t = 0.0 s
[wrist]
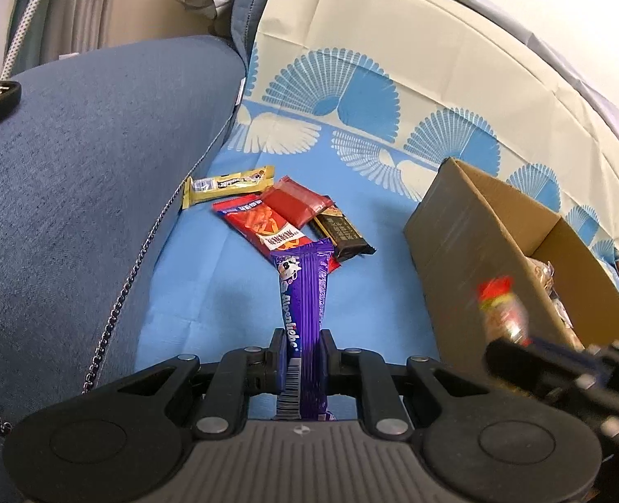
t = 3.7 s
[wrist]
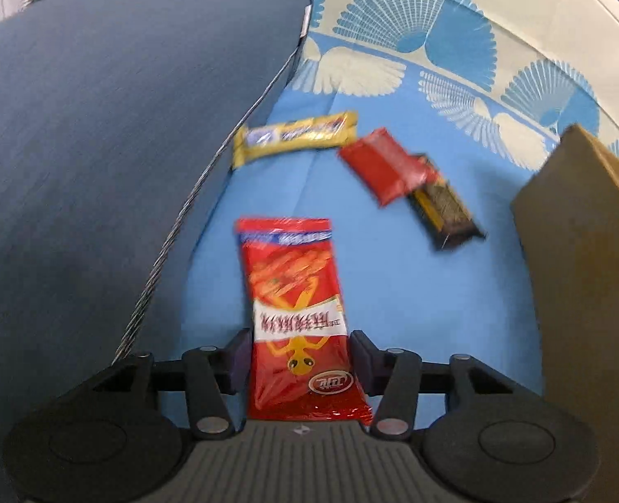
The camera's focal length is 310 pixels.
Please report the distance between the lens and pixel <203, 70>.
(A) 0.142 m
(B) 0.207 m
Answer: A
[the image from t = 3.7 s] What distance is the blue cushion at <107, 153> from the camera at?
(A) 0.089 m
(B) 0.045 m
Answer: A
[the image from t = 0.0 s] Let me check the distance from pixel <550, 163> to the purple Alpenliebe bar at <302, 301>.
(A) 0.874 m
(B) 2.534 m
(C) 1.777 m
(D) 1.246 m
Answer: A
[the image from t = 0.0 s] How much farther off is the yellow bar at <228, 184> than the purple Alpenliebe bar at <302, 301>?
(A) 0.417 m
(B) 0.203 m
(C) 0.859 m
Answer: B
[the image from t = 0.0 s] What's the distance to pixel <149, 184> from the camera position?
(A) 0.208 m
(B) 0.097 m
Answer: A
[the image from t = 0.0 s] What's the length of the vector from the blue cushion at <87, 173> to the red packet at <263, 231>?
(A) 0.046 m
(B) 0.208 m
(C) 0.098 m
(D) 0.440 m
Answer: B
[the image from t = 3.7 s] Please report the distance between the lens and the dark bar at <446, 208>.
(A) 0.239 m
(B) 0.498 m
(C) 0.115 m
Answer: A
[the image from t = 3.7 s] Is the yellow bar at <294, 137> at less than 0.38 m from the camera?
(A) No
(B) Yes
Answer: B
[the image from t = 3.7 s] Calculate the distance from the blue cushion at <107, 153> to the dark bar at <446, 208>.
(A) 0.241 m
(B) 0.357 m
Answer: A
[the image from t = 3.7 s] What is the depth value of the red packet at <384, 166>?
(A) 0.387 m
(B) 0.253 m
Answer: B
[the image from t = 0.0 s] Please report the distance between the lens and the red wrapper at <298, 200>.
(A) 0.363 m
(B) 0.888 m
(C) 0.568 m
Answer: A
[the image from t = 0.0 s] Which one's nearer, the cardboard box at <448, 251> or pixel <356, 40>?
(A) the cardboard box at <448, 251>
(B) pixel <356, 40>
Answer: A
